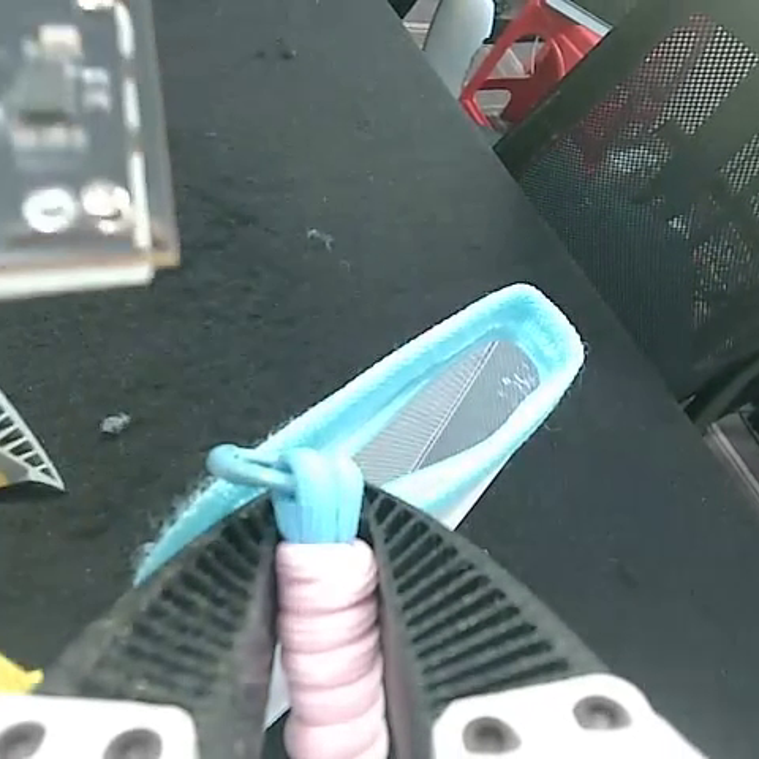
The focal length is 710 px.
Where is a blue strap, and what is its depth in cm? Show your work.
Position in the image: (317, 489)
Opposite edges: (282, 535), (286, 453)
Span in pixels = sqrt((286 - 282)^2 + (535 - 453)^2) = 82 px
Real span ≈ 1.3 cm
Distance = focal length * real span / span in pixels = 710 * 1.3 / 82 = 11.3 cm
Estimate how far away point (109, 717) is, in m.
0.072
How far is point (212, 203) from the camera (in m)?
0.437
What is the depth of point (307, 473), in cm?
11.0
